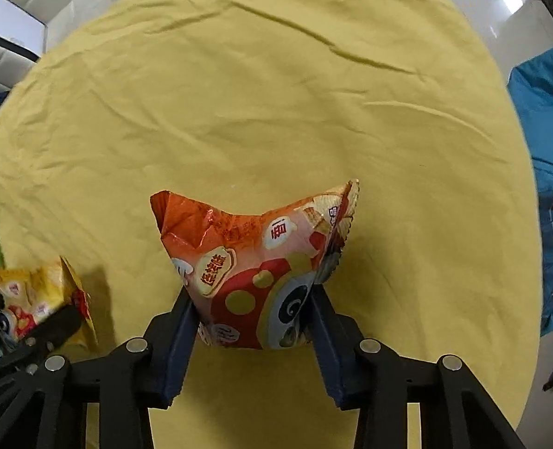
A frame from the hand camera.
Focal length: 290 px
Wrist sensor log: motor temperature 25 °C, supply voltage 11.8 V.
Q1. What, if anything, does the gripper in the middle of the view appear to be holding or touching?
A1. It appears to be holding a shiny red-orange packet.

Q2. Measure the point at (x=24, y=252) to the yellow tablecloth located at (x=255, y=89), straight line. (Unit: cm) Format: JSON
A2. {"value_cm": 25.3}

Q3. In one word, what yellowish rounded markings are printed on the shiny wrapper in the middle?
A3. Spots

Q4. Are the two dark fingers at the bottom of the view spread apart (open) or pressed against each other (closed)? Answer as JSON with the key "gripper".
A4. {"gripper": "open"}

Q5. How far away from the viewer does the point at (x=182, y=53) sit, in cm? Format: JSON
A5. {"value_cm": 14.8}

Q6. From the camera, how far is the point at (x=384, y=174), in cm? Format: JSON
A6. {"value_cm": 13.6}

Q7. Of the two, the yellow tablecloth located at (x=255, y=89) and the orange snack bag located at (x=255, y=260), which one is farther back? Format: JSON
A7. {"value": "yellow tablecloth"}

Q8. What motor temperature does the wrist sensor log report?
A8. 25 °C

